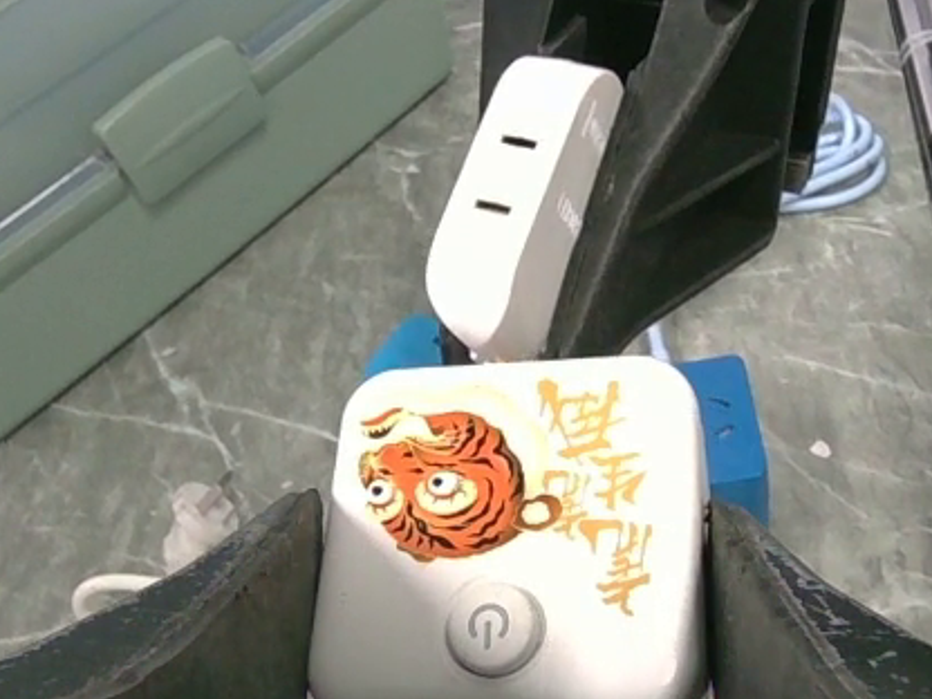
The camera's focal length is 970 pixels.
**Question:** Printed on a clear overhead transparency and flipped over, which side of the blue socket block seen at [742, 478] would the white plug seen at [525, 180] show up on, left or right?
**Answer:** right

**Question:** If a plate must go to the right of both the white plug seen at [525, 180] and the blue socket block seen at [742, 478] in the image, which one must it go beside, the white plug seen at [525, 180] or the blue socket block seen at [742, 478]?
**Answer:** the blue socket block

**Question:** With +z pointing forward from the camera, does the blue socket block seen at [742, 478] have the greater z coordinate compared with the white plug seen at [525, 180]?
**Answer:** yes

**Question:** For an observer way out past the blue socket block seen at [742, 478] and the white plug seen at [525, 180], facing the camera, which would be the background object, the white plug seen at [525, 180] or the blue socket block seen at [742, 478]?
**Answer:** the white plug

